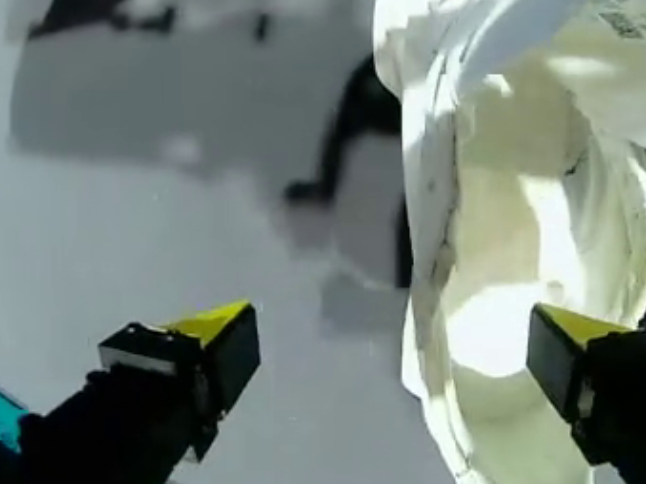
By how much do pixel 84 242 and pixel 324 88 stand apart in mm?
210

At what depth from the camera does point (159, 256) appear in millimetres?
247

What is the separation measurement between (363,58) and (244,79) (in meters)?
0.07

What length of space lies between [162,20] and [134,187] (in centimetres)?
10.8

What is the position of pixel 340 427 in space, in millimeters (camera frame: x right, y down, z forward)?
(5, 119, 240)

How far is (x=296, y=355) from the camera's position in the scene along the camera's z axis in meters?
0.23

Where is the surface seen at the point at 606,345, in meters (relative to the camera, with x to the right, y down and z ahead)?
(0.056, 0.024, 0.066)

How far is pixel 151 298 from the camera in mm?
256

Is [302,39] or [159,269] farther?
[159,269]

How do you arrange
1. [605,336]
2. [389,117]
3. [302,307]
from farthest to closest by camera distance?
1. [302,307]
2. [389,117]
3. [605,336]

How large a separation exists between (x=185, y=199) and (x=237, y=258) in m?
0.05

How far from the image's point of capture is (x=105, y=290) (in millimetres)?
267

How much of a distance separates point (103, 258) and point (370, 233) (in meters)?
0.19

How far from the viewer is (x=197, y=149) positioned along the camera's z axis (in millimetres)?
226

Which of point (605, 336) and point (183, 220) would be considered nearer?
point (605, 336)

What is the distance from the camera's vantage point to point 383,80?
0.19 m

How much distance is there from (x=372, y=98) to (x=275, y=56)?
60 mm

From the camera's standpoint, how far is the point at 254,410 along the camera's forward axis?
25.3 cm

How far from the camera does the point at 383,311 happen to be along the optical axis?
216 mm

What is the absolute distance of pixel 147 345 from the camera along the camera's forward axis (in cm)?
7.6

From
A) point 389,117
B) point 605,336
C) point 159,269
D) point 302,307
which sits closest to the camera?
point 605,336

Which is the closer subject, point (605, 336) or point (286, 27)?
point (605, 336)

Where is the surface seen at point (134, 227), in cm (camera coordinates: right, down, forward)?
(-12.6, -0.4, 24.9)
